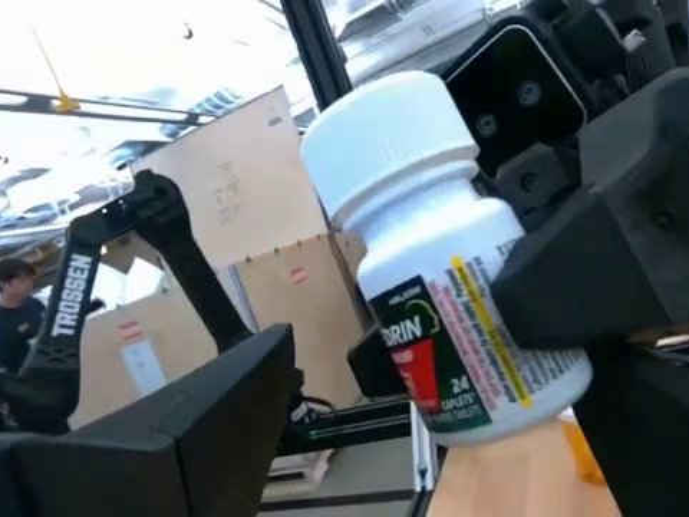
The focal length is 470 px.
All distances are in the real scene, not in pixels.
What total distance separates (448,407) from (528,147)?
0.12 m

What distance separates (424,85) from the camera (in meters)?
0.10

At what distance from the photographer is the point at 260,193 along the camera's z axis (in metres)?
2.83

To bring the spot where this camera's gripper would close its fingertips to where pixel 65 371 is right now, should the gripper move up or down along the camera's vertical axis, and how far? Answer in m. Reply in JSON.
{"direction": "down", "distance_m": 0.105}

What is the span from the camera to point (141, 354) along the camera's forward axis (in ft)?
7.89

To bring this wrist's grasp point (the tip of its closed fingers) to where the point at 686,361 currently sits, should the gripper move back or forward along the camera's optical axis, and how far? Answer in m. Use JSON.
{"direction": "forward", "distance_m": 0.324}

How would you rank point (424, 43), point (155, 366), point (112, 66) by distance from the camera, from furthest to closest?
1. point (424, 43)
2. point (112, 66)
3. point (155, 366)

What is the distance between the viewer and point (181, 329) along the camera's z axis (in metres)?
2.31

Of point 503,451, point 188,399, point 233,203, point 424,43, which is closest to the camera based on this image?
point 188,399

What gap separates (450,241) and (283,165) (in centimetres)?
279.1

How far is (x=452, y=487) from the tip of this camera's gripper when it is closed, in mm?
388

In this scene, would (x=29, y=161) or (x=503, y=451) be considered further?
(x=29, y=161)

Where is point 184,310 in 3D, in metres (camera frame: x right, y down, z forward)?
(-0.767, 0.253, 2.296)

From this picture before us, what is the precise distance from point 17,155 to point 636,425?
3904 mm

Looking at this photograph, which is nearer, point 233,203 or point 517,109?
point 517,109

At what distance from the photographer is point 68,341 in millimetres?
536

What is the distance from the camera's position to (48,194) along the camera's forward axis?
11.284ft

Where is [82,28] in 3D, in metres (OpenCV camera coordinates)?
(-1.568, -1.386, 2.890)

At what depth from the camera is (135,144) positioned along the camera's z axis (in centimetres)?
351.3

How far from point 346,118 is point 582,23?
0.11 m

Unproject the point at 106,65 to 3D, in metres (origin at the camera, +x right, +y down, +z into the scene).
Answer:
(-1.540, -1.259, 3.123)

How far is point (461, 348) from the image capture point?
84mm

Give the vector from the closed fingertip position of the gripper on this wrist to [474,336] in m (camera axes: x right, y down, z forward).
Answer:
(0.005, -0.005, -0.025)

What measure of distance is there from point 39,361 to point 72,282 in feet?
0.30

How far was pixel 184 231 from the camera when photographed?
24.70 inches

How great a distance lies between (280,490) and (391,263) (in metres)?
2.48
